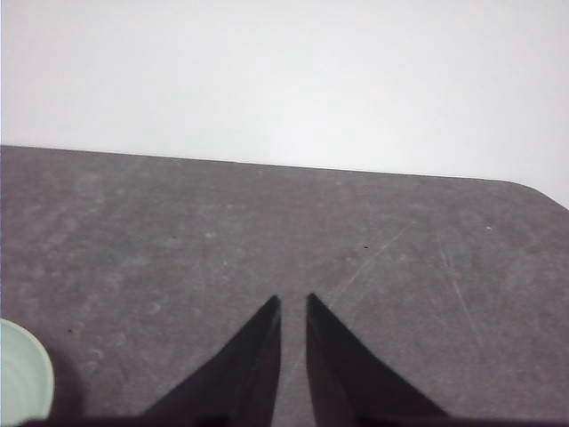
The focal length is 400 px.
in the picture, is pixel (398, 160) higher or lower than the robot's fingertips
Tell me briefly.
In the picture, pixel (398, 160) appears higher than the robot's fingertips.
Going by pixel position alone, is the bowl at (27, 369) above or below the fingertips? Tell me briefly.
The bowl at (27, 369) appears below the fingertips in the picture.
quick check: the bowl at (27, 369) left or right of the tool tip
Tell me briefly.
The bowl at (27, 369) lies to the gripper's left.
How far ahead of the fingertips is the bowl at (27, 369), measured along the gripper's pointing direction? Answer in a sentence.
Measured along the approach axis, the fingertips are short of the bowl at (27, 369) by 0.103 meters.
